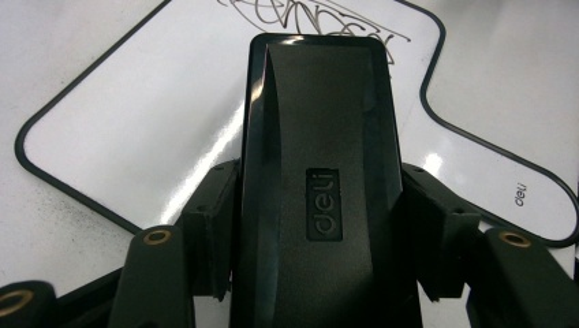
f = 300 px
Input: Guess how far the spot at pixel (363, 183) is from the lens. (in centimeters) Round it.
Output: The spot at pixel (363, 183) sits about 8 cm away.
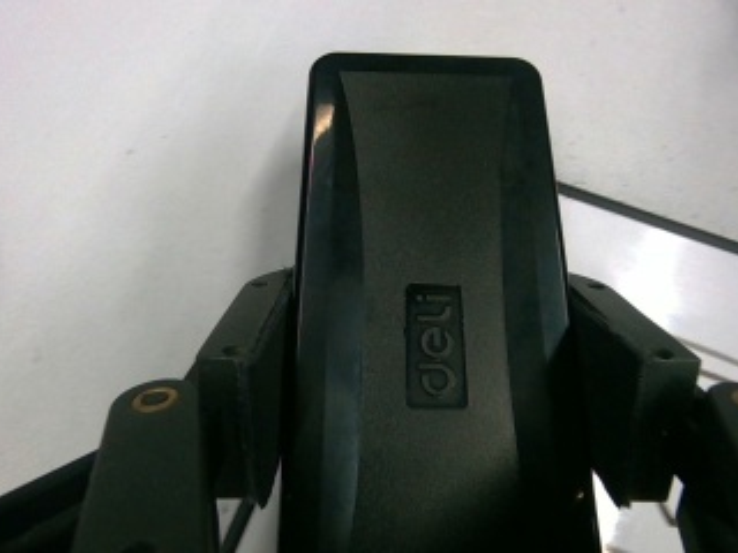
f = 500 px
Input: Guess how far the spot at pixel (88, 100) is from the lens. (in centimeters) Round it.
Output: The spot at pixel (88, 100) sits about 14 cm away.
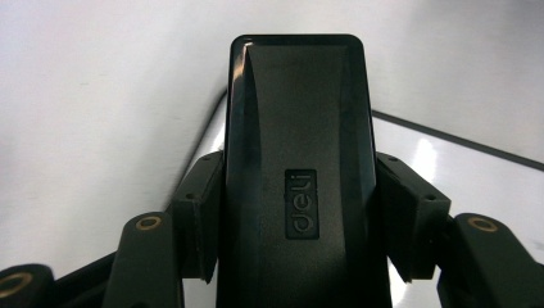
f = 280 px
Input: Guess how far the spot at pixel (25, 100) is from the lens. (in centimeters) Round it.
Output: The spot at pixel (25, 100) sits about 14 cm away.
